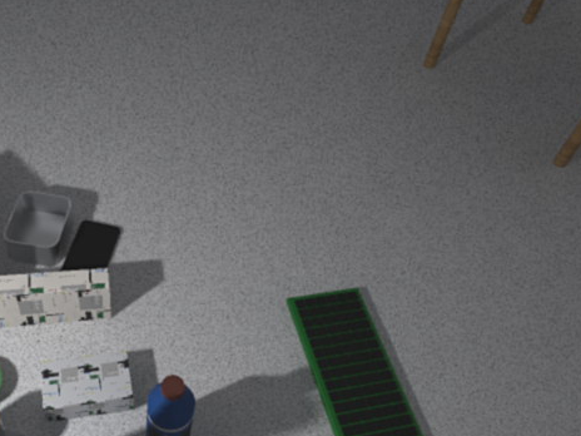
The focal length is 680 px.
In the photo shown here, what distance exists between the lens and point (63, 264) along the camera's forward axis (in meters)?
1.112

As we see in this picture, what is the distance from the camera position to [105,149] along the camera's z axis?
1.316 metres

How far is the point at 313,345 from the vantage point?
109.3 centimetres

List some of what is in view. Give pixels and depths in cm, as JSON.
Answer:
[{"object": "bottle", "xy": [169, 416], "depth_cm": 85.6}, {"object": "box", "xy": [46, 297], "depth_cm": 98.9}]

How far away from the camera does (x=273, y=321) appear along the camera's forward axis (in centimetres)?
112.8

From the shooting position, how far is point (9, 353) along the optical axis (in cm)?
99.7

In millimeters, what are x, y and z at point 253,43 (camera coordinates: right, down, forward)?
(-90, -415, 1628)

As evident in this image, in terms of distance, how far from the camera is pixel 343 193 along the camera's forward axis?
1353 millimetres

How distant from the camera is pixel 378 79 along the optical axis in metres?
1.614

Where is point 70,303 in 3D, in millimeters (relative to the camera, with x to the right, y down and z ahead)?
(-341, 133, 1015)

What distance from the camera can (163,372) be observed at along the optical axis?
102.8 centimetres
